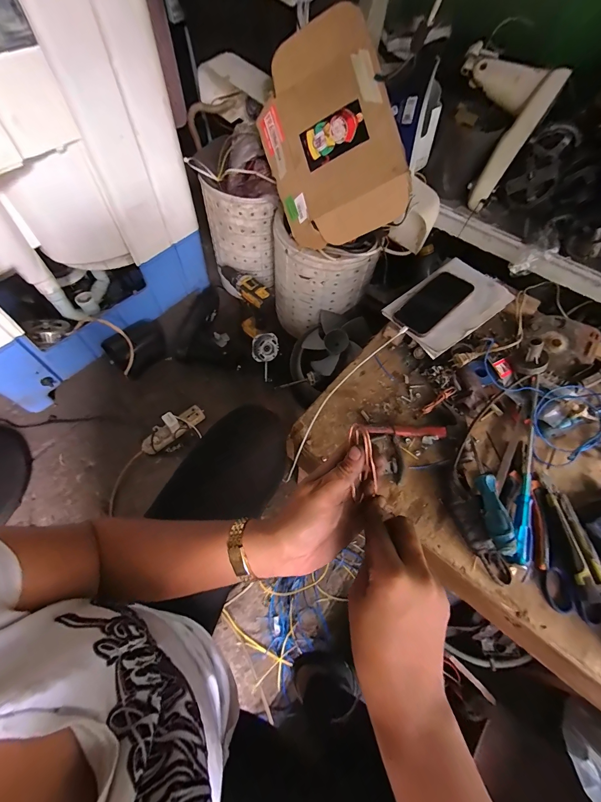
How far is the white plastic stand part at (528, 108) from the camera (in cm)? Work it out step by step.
Endpoints: (560, 67), (473, 212)
Physical span ≈ 35.0 cm
Span in pixels = sqrt((560 - 473)^2 + (212 - 67)^2) = 169 px
Focal length ≈ 310 px
Distance from the camera = focal length * physical span / span in pixels = 310 * 35.0 / 169 = 64.2 cm
